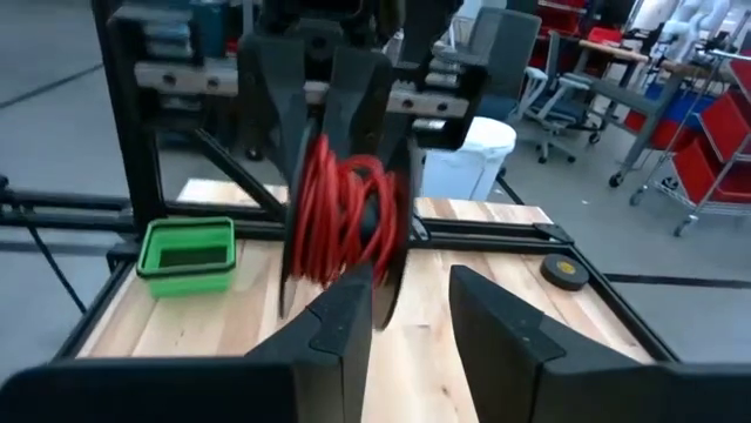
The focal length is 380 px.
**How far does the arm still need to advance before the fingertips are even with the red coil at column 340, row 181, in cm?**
~3.7 cm

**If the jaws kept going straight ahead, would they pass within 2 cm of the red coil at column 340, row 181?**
no

